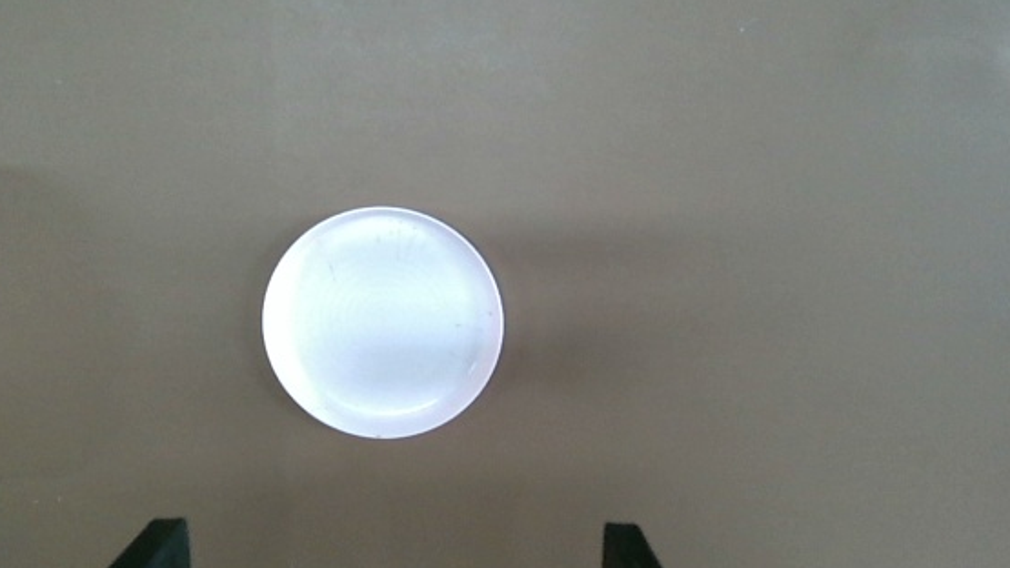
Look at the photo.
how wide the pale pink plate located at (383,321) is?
187 mm.
